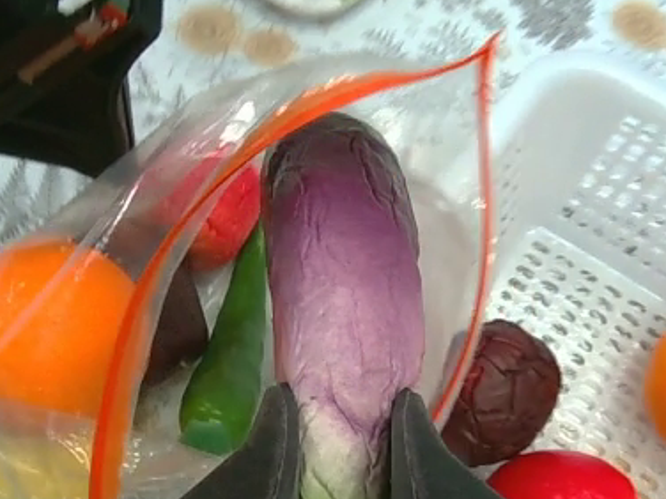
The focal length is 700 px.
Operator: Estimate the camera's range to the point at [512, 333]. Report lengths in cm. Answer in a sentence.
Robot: The distance between the lens and the point at [512, 333] is 31.4 cm.
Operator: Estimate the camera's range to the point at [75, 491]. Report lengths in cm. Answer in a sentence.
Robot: The camera sees the point at [75, 491] at a depth of 23.5 cm.
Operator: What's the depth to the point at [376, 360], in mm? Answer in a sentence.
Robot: The camera is separated from the point at [376, 360] by 134 mm.
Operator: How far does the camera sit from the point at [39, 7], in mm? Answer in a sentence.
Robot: From where the picture was taken, the point at [39, 7] is about 231 mm away.
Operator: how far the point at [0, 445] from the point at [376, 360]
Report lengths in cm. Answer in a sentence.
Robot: The point at [0, 445] and the point at [376, 360] sit about 16.7 cm from each other.
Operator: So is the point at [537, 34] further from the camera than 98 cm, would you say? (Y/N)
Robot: N
